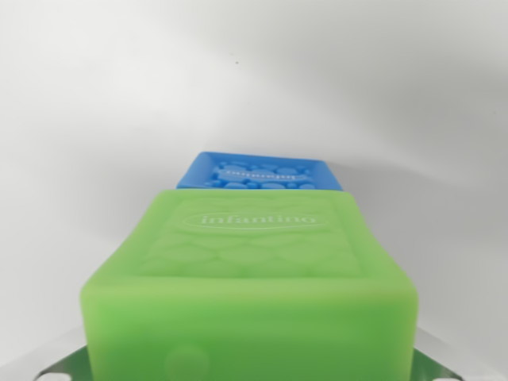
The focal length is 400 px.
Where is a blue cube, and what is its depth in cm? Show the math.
Location: (214, 170)
Opposite edges: (188, 169), (332, 173)
Span in pixels = sqrt((332 - 188)^2 + (173 - 169)^2) = 144 px
True span ≈ 5.4 cm
Depth = focal length * true span / span in pixels = 400 * 5.4 / 144 = 15.0 cm
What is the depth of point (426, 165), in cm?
17.0
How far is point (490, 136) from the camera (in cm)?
16.6
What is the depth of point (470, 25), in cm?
15.4
